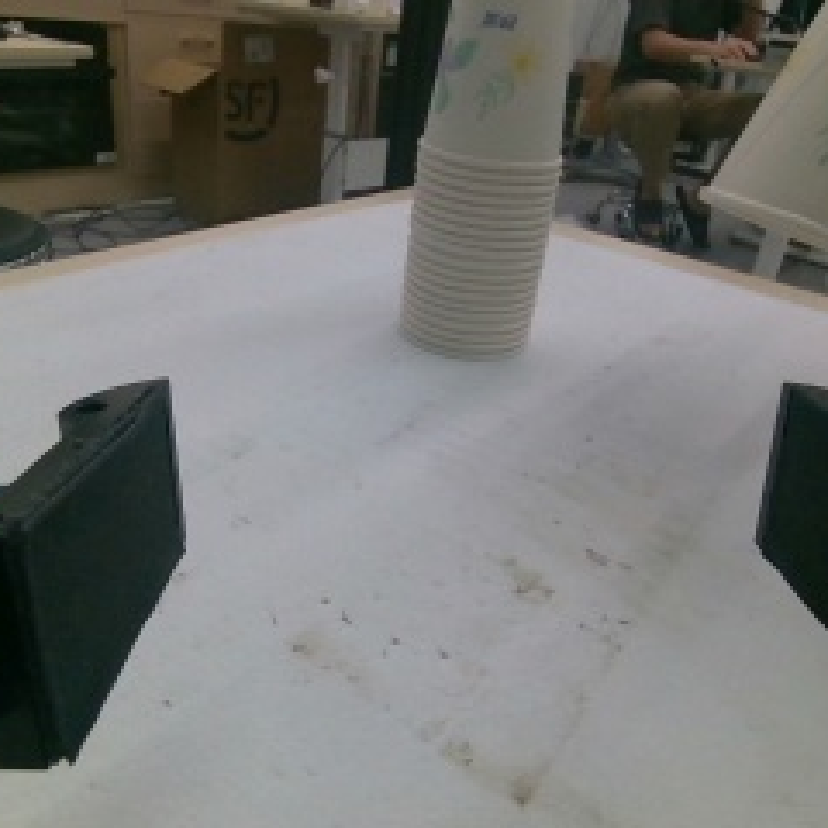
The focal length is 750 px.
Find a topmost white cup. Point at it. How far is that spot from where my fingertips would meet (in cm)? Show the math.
Where the fingertips would meet: at (467, 463), depth ≈ 11.4 cm
Topmost white cup: at (498, 108), depth ≈ 33.7 cm
Ahead = object depth - fingertip depth = 33.7 - 11.4 = 22.3 cm
Right of the fingertips ≈ 3.3 cm
Down from the fingertips ≈ -14.5 cm
Total distance = √(ahead² + right² + down²) = √(22.3² + 3.3² + (-14.5)²) = 26.8 cm
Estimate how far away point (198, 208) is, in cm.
272.6
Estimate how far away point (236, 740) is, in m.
0.18
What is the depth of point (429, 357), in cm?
39.0
